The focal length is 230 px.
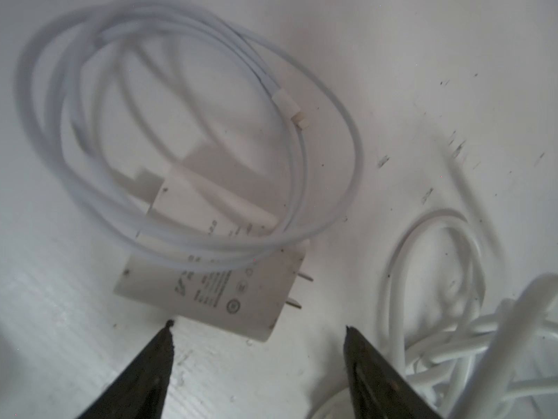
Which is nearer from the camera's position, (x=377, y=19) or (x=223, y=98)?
(x=223, y=98)

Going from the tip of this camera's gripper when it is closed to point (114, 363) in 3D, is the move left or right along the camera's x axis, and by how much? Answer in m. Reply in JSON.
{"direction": "left", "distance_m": 0.060}

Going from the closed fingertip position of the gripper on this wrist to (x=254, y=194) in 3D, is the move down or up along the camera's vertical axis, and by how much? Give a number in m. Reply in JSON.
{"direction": "up", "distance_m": 0.055}

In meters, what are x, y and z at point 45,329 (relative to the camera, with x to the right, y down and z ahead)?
(-0.090, 0.043, 0.083)

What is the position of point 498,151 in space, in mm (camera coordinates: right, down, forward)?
(152, -38, 179)

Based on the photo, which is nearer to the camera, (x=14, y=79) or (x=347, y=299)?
(x=14, y=79)

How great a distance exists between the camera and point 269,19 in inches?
4.18

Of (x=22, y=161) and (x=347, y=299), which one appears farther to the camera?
(x=347, y=299)

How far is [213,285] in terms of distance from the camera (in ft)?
0.274

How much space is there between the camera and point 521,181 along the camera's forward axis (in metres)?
0.193

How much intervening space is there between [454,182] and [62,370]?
0.747 feet

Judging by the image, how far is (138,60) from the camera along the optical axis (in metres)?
0.087

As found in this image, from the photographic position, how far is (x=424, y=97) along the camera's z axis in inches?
5.81

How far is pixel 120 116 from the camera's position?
8.6cm

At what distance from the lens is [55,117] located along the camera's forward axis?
0.256 feet

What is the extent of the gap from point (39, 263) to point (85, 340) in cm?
3.4

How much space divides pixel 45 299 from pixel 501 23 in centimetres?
29.1

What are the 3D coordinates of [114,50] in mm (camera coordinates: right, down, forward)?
(-63, -57, 83)

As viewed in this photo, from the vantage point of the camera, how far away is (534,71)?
0.186m

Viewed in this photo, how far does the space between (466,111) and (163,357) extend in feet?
0.692

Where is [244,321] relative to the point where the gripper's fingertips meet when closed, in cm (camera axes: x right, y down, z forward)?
(-0.4, -0.9, -0.6)

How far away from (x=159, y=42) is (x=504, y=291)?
27.3cm

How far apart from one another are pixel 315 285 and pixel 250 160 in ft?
0.232

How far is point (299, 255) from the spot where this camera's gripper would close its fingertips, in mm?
36

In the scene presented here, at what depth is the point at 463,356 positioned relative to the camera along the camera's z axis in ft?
0.495
